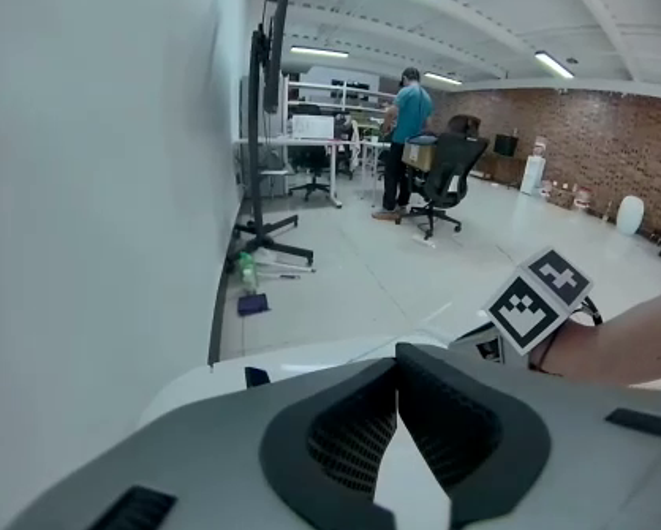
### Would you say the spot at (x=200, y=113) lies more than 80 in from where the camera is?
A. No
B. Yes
A

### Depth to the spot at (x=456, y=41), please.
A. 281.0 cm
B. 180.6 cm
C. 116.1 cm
A

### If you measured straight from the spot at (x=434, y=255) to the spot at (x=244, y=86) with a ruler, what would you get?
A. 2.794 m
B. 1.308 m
A

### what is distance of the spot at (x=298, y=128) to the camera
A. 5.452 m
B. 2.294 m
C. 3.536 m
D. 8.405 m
B

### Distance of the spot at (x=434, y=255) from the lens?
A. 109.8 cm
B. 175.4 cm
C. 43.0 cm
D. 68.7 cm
B

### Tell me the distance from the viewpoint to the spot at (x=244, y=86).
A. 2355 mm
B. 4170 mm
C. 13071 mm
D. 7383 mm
A

